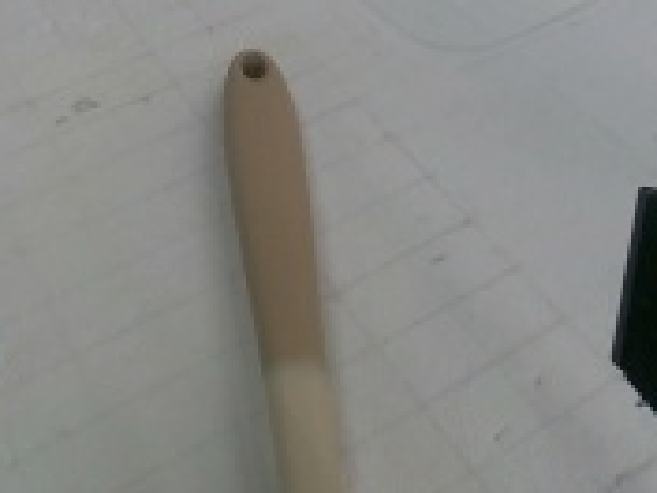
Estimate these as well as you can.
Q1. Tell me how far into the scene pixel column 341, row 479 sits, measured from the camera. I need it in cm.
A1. 19.5 centimetres

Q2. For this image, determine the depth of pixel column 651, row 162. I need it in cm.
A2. 26.2 centimetres

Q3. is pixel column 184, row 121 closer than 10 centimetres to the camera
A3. no

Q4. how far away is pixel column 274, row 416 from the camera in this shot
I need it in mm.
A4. 202 millimetres

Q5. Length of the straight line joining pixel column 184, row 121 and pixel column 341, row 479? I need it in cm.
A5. 12.8 centimetres

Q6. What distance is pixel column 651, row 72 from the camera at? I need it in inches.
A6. 11.2 inches

